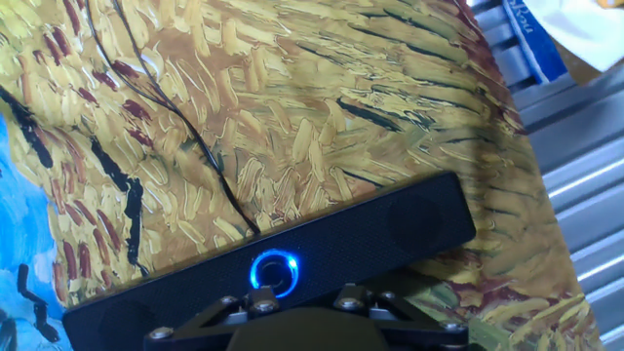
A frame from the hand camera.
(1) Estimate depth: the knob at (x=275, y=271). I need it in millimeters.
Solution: 331 millimeters.
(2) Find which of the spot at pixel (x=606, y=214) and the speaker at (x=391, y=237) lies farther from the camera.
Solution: Probably the spot at pixel (x=606, y=214).
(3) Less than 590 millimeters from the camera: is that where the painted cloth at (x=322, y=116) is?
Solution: yes
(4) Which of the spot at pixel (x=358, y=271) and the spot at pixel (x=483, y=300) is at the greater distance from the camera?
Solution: My answer is the spot at pixel (x=483, y=300).
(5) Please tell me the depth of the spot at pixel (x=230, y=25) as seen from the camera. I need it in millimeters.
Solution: Depth: 386 millimeters.
